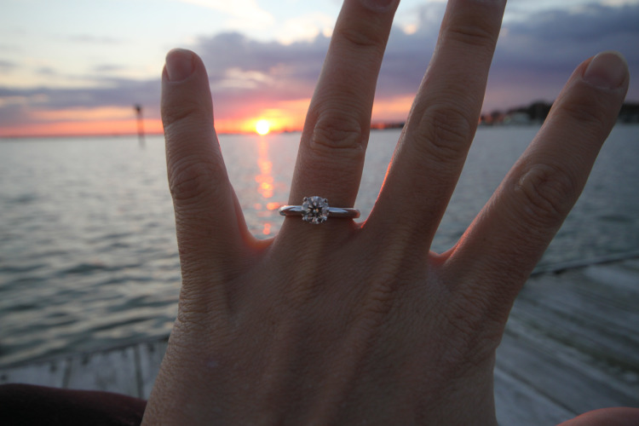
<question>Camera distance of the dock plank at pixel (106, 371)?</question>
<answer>about 100.4 centimeters</answer>
